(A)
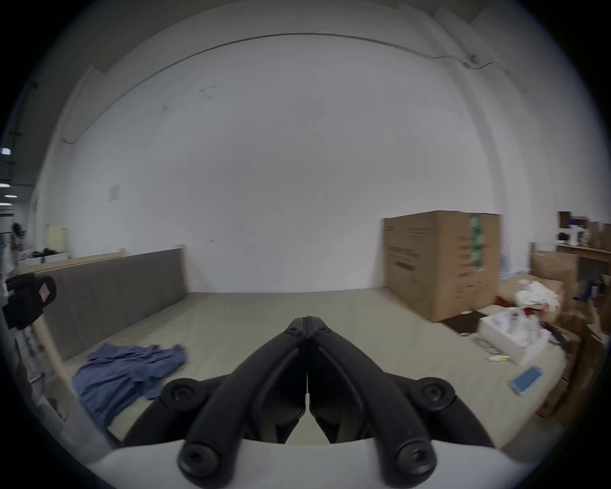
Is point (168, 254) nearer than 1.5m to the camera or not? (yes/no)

yes

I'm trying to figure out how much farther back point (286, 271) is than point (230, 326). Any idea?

0.499m

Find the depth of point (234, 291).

1.249m

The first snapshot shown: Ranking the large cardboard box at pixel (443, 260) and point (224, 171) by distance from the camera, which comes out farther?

point (224, 171)

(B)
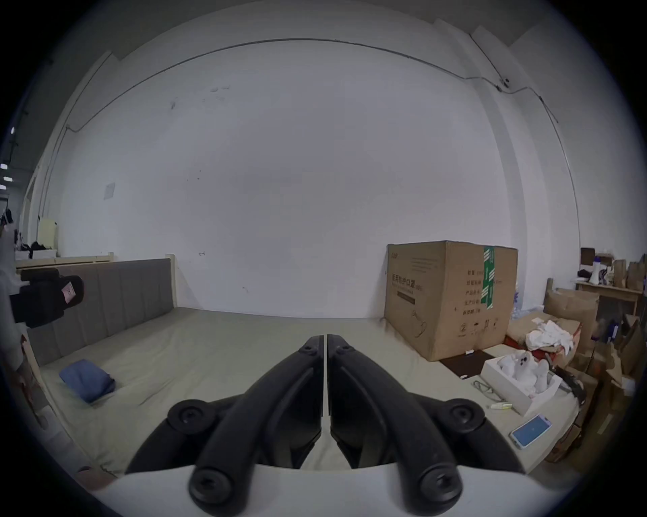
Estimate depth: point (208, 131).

1.108m

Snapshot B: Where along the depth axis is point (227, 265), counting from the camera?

1.161m

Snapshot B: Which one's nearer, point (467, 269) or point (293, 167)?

point (467, 269)

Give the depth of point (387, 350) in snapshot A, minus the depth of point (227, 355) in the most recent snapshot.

-0.124m

